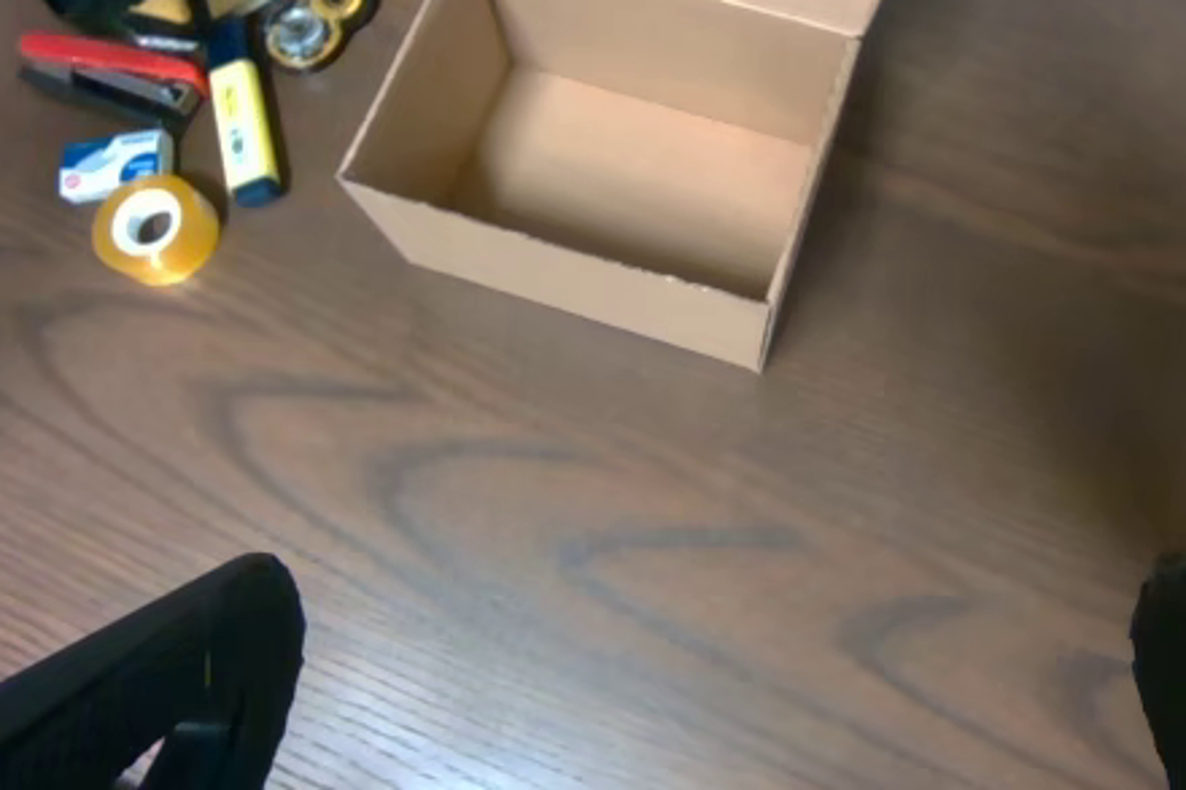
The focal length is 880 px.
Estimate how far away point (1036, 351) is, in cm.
43.8
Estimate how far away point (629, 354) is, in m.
0.439
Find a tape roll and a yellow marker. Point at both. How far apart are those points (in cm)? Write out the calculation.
Tape roll: at (157, 225), depth ≈ 45.8 cm
Yellow marker: at (235, 84), depth ≈ 47.4 cm
Difference in the image plane ≈ 8.5 cm
Depth difference = 47.4 − 45.8 = 1.6 cm
Straight-line distance = √(difference in the image plane² + depth difference²) = √(8.5² + 1.6²) = 8.6 cm
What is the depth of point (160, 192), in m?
0.450
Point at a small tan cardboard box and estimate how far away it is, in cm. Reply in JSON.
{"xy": [583, 168], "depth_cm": 47.3}
